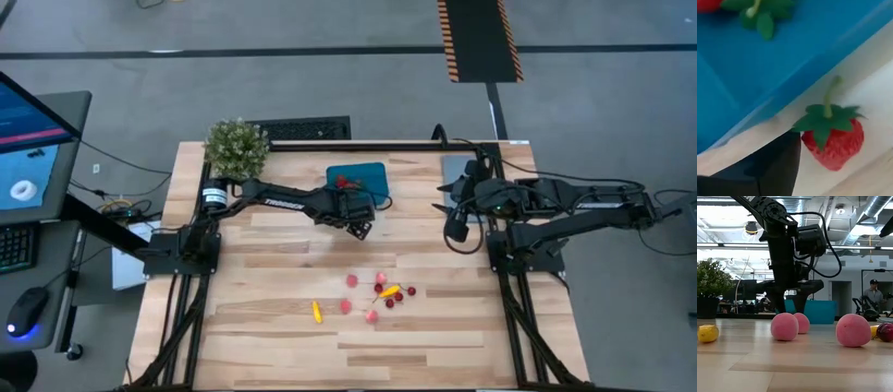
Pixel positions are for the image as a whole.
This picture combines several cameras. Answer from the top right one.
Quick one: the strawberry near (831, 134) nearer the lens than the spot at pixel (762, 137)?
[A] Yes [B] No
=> A
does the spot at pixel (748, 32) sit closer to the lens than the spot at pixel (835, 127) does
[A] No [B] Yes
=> A
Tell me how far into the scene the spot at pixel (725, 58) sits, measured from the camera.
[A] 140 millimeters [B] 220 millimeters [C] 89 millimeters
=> A
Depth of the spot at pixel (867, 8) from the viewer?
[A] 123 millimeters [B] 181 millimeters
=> A
